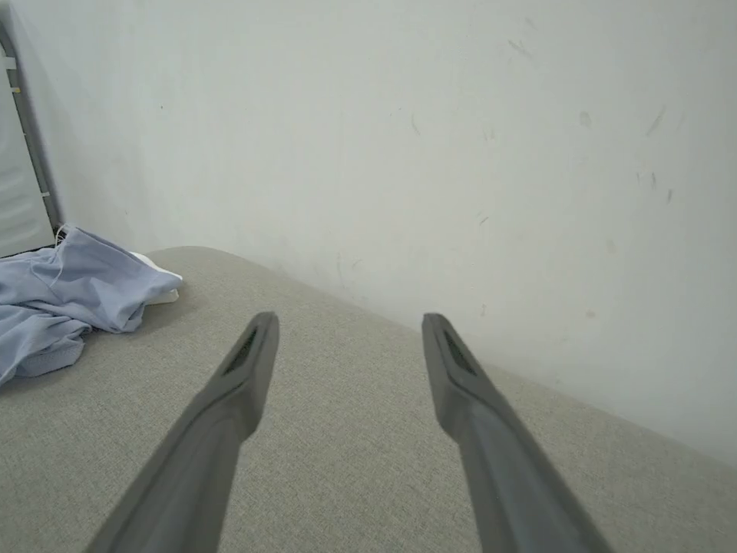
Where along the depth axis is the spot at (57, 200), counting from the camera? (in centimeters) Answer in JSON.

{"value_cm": 145.2}

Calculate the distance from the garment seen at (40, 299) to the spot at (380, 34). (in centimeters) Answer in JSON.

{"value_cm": 50.5}

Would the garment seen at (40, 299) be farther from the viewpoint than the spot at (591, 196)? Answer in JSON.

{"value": false}

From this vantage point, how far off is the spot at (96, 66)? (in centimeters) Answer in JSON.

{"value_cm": 92.3}

